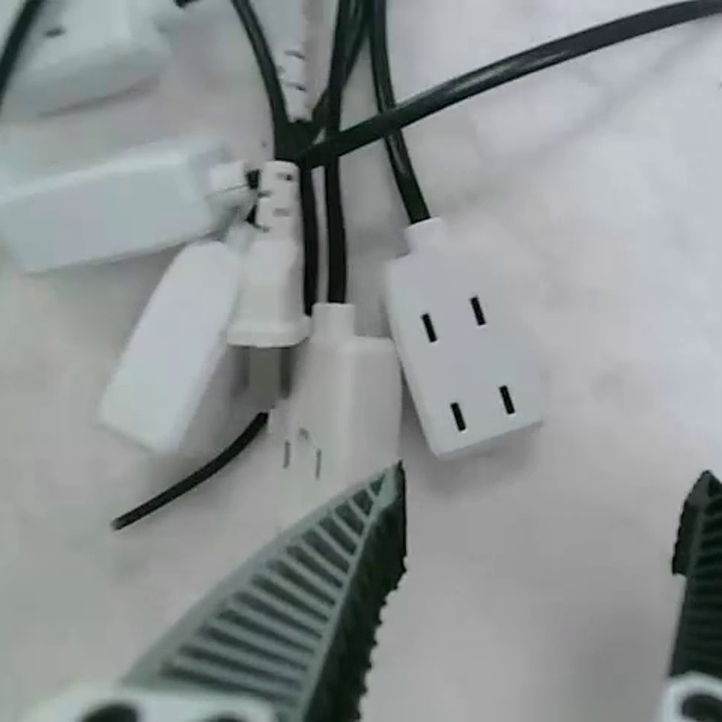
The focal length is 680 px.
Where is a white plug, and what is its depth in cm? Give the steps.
Location: (471, 372)
Opposite edges: (422, 222), (494, 441)
Size in the image = sqrt((494 - 422)^2 + (441 - 222)^2) = 231 px
Physical size ≈ 5.8 cm
Depth = focal length * physical size / size in the image = 680 * 5.8 / 231 = 17.1 cm
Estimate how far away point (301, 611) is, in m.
0.091
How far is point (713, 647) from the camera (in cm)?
8.3
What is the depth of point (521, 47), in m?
0.174
